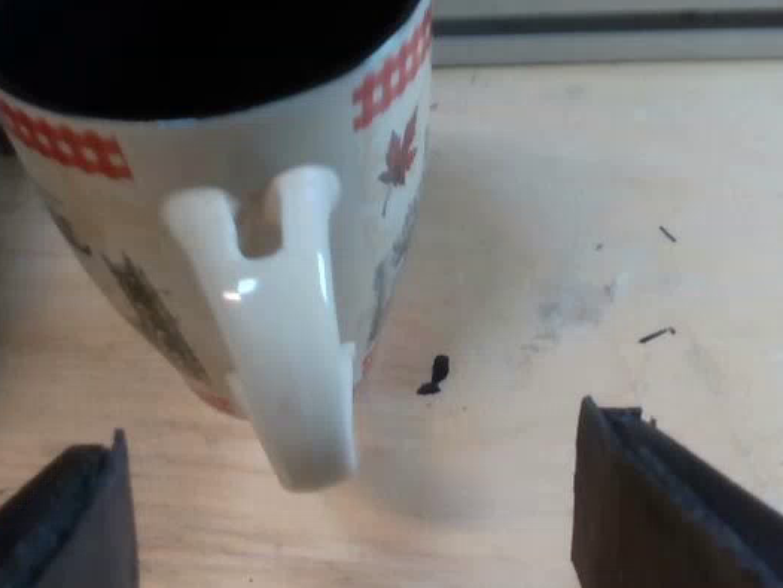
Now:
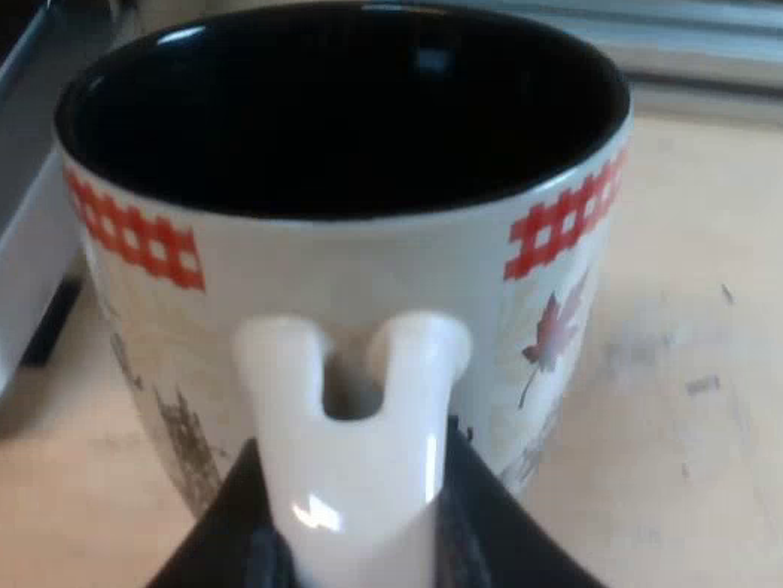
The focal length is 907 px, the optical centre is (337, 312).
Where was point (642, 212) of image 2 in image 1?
[561, 162]
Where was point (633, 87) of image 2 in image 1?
[533, 37]
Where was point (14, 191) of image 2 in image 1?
out of view
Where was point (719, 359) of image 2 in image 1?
[665, 301]
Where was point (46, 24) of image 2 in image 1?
out of view
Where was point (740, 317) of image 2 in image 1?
[681, 255]
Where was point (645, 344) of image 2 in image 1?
[582, 297]
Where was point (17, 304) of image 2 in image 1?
out of view
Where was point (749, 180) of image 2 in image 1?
[670, 116]
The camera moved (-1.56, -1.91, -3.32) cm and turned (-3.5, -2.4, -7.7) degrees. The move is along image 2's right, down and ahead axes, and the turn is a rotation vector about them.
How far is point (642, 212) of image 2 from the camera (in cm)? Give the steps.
Same point in image 1: (561, 162)
Lens distortion: small
With the camera's turn undone = (561, 162) rotated by (3.5, 2.4, 7.7) degrees = (627, 137)
Disparity in y = 137 - 212 = -75 px
Pixels from centre = 137 - 312 = -175 px
Depth = (focal length × move down - pixels from centre × move ahead) / disparity = (907 × (-1.91) - (-175) × (-3.32)) / (-75) = (-1732.37 - 581) / (-75) = -2313.37 / (-75) = 30.8 cm
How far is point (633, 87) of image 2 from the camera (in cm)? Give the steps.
Same point in image 1: (533, 37)
Lens distortion: small
With the camera's turn undone = (533, 37) rotated by (3.5, 2.4, 7.7) degrees = (618, 5)
Disparity in y = 5 - 87 = -82 px
Pixels from centre = 5 - 312 = -307 px
Depth = (focal length × move down - pixels from centre × move ahead) / disparity = (907 × (-1.91) - (-307) × (-3.32)) / (-82) = (-1732.37 - 1019.24) / (-82) = -2751.61 / (-82) = 33.6 cm
